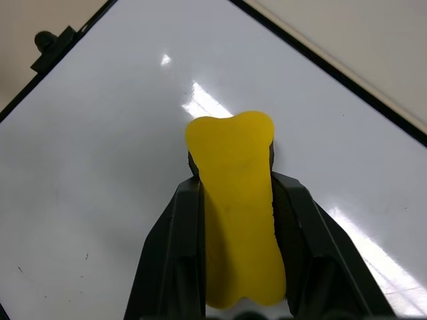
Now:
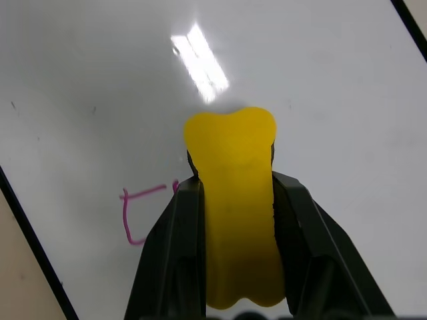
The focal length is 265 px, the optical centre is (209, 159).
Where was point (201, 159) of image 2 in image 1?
moved
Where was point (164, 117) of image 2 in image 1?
hidden
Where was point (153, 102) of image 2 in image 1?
hidden
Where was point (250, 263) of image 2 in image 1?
moved
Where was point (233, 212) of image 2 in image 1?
moved
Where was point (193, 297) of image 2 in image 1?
on the gripper
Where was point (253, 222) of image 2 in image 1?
moved
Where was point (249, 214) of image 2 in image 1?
moved
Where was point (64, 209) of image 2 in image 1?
out of view
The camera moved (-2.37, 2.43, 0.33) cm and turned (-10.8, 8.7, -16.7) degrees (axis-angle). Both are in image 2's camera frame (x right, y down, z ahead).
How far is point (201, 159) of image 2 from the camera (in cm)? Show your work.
Same point in image 1: it moved, so can't triangulate
Depth by eye ≈ 8.5 cm
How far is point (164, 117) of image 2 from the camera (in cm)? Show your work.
Same point in image 1: hidden, so can't triangulate
Depth by eye ≈ 11.0 cm
